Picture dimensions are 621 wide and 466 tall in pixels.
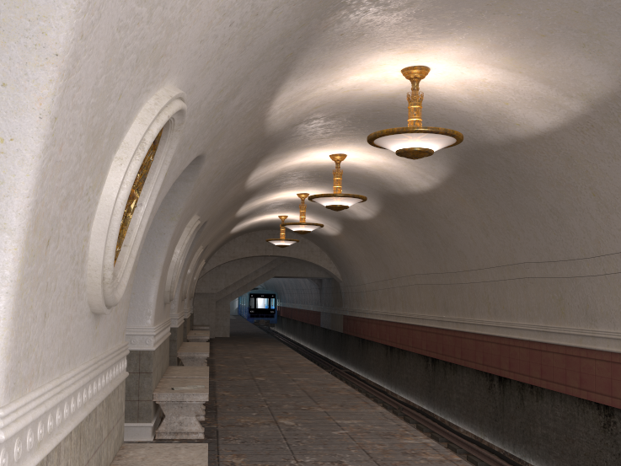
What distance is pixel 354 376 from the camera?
24600 mm

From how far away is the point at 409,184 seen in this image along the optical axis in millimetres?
13573

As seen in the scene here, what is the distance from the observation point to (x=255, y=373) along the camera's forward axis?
50.0 ft

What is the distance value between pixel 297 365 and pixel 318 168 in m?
5.39

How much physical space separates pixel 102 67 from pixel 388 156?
399 inches

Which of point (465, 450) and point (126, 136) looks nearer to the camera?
point (126, 136)

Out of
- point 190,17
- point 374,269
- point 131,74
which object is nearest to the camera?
point 131,74

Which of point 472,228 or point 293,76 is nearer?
point 293,76

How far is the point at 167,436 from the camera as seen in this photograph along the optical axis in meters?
8.08

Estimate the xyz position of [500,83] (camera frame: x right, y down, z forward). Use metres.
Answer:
(2.02, -1.58, 8.05)

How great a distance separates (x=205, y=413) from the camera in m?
9.88

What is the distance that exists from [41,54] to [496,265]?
1138 cm

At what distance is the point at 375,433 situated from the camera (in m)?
8.70

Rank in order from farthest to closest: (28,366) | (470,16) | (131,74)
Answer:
(470,16), (131,74), (28,366)

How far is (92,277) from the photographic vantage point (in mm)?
3406

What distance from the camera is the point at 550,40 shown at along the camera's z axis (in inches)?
267

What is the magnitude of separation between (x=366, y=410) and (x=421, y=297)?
24.2ft

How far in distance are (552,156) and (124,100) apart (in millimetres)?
7054

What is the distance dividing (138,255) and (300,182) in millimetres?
10405

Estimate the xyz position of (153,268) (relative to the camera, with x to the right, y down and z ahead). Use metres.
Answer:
(-1.70, 0.38, 8.07)

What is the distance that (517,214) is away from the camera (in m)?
11.0

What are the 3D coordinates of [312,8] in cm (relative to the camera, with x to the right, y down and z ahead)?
(1, -153, 516)

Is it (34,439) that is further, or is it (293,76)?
(293,76)
